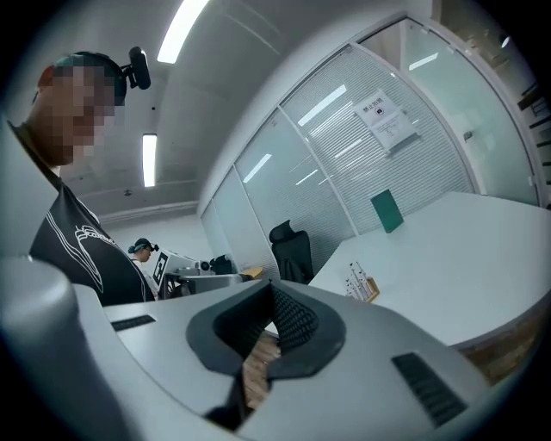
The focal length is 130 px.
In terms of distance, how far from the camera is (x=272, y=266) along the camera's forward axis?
6.037ft

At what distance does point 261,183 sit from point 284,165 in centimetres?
41.8

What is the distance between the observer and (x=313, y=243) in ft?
4.459

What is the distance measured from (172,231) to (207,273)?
376.0cm

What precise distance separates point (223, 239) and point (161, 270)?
2.710m

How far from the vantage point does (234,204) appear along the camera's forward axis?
2165 millimetres

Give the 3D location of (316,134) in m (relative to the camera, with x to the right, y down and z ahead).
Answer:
(0.405, -0.805, 1.101)

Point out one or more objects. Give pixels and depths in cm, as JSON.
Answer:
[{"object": "holder", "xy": [368, 288], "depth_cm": 33.1}]

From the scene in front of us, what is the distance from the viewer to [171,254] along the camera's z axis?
17.3 cm

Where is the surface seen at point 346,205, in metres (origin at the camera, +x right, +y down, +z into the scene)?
(0.642, -0.111, 1.069)

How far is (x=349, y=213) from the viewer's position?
1.064m

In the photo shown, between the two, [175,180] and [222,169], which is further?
[175,180]

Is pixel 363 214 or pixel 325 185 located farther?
pixel 325 185

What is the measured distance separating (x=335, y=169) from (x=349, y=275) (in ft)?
3.277

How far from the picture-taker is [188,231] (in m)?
3.166

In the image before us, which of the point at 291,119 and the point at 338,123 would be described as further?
the point at 291,119

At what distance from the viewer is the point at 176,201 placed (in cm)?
324.0

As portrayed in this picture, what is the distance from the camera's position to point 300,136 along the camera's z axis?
120.1 centimetres
